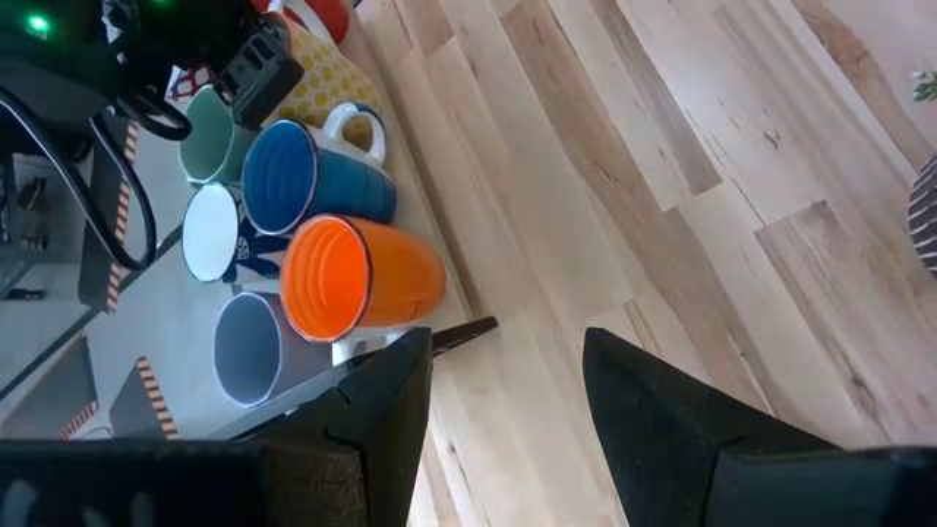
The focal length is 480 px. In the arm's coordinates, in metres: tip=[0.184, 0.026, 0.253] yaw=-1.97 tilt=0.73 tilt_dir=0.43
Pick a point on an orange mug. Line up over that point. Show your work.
Orange mug: pixel (369, 305)
Spot straight below the gripper: (698, 331)
Gap right in the picture ≈ -0.166 m
Gap up in the picture ≈ 0.018 m
Picture right, in the arm's axes = (cos(yaw), sin(yaw)) = (cos(-1.97), sin(-1.97)) = (-0.389, -0.921)
Picture up, in the arm's axes = (-sin(yaw), cos(yaw)) = (0.921, -0.389)
Move = gap right × picture right + gap up × picture up = -0.166 × (-0.389, -0.921) + 0.018 × (0.921, -0.389) = (0.081, 0.146) m
Goal = tip + move = (0.184, 0.026) + (0.081, 0.146) = (0.265, 0.172) m
Distance to move = √(0.081² + 0.146²) = 0.167 m
Lined up already (within 0.02 m)? 0.167 ≥ 0.02, so no
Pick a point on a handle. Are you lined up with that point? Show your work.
Handle: pixel (349, 110)
Spot straight below the gripper: (698, 331)
Gap right in the picture ≈ -0.208 m
Gap up in the picture ≈ 0.163 m
Picture right, in the arm's axes = (cos(yaw), sin(yaw)) = (cos(-1.97), sin(-1.97)) = (-0.389, -0.921)
Picture up, in the arm's axes = (-sin(yaw), cos(yaw)) = (0.921, -0.389)
Move = gap right × picture right + gap up × picture up = -0.208 × (-0.389, -0.921) + 0.163 × (0.921, -0.389) = (0.231, 0.128) m
Goal = tip + move = (0.184, 0.026) + (0.231, 0.128) = (0.415, 0.154) m
Distance to move = √(0.231² + 0.128²) = 0.264 m
Lined up (within 0.02 m)? 0.264 ≥ 0.02, so no
